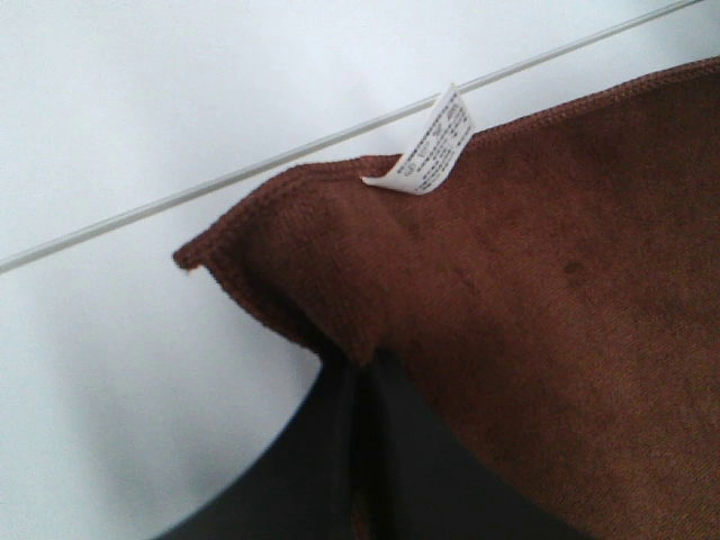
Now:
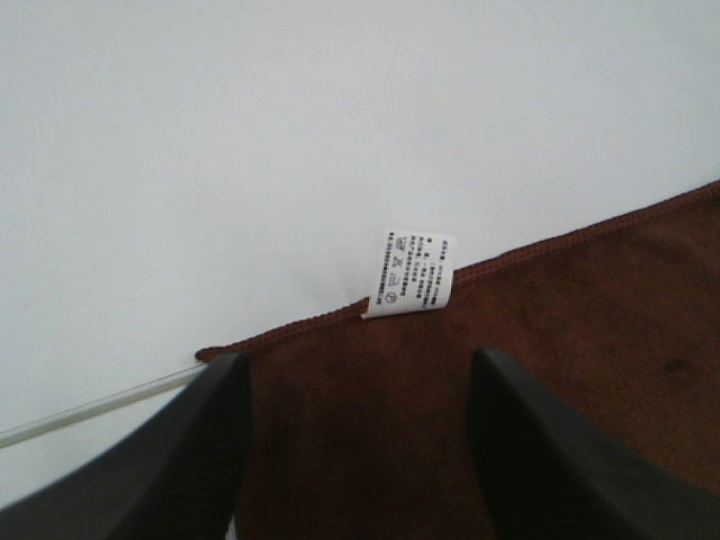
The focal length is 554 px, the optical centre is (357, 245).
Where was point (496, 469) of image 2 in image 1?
on the gripper
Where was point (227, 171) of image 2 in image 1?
[129, 27]
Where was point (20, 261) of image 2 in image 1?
out of view
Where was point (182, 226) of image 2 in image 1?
[94, 84]
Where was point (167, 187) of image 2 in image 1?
[71, 44]
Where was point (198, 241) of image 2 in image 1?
[111, 99]
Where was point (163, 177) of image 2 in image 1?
[66, 33]
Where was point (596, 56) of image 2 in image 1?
out of view
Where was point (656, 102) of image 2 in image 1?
out of view
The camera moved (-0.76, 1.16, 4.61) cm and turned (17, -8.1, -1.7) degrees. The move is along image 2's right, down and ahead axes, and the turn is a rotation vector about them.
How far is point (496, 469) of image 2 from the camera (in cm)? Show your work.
Match in image 1: it moves with the camera, so can't triangulate
Estimated depth ≈ 10.3 cm
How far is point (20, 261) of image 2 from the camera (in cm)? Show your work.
Match in image 1: out of view, so can't triangulate
Estimated depth ≈ 21.9 cm
